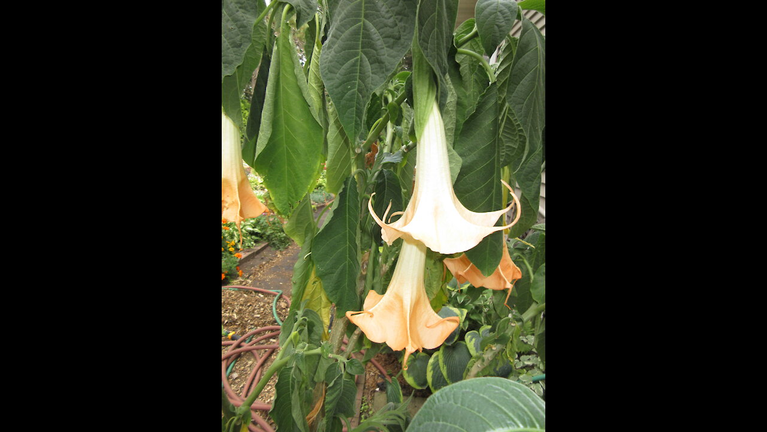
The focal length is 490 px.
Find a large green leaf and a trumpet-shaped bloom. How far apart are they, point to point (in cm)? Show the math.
Large green leaf: pixel (529, 117), depth: about 64.2 cm
Trumpet-shaped bloom: pixel (440, 202), depth: about 61.2 cm
Gap in the image plane: about 16.3 cm
Depth gap = 64.2 - 61.2 = 3.0 cm
Total distance = sqrt(gap in the image plane^2 + depth gap^2) = sqrt(16.3^2 + 3.0^2) = 16.6 cm
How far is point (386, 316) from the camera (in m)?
0.665
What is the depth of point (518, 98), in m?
0.641
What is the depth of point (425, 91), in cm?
62.7
